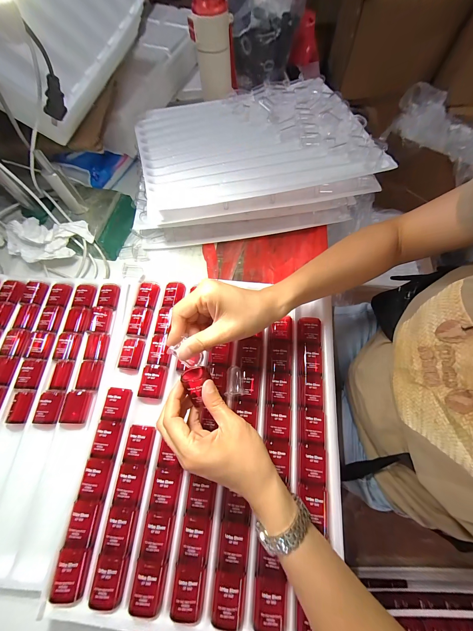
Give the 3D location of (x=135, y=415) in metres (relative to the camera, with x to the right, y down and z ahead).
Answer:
(-0.130, 0.129, 0.306)

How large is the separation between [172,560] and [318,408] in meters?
0.225

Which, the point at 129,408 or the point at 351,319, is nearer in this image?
the point at 129,408

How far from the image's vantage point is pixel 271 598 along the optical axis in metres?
0.229

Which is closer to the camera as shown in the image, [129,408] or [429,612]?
[129,408]

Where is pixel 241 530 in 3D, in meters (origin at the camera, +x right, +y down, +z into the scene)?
(0.005, 0.227, 0.249)

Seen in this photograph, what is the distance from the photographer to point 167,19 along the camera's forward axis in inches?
21.49

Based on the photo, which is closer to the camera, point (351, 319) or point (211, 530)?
point (211, 530)

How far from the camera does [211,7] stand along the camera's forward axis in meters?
0.403

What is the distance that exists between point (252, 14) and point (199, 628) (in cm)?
96.3

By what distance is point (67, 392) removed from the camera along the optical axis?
1.091 ft

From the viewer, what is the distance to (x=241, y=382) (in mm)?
304

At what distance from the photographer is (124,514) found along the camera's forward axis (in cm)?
25.6

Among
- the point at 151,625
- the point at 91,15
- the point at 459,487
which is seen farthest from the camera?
the point at 91,15

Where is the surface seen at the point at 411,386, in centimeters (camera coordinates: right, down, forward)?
(20.1, 8.2, 27.3)

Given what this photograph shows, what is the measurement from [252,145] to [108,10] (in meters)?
0.306

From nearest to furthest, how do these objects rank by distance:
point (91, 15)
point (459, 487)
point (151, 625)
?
point (459, 487)
point (151, 625)
point (91, 15)

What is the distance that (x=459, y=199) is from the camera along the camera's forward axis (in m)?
0.238

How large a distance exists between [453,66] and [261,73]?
98.5 cm

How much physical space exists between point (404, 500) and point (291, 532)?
0.768 ft

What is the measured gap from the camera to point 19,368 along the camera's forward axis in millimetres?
346

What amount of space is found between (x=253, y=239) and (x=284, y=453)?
0.352 m

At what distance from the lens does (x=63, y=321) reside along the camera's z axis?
14.85 inches
